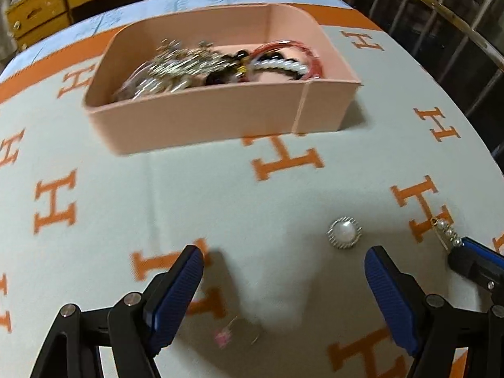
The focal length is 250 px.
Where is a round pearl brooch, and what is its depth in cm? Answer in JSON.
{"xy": [344, 233], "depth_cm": 14.1}
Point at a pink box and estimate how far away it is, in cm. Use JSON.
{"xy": [201, 121], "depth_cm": 14.3}
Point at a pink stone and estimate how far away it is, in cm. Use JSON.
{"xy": [222, 337], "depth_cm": 10.6}
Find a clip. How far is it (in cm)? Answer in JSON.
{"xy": [444, 232], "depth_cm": 14.8}
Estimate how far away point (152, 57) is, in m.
0.198
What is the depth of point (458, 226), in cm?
15.8
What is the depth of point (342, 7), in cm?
33.6
